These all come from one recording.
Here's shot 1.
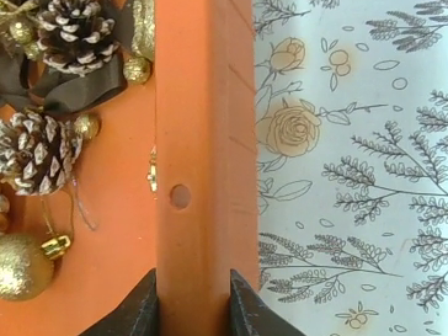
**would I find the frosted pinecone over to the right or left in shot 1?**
Left

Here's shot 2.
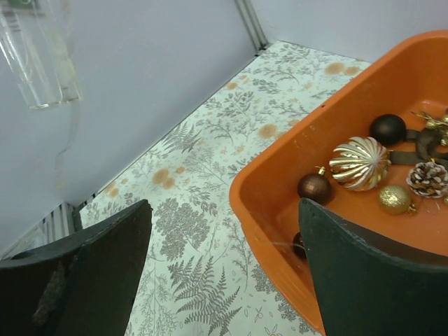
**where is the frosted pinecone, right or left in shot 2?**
Right

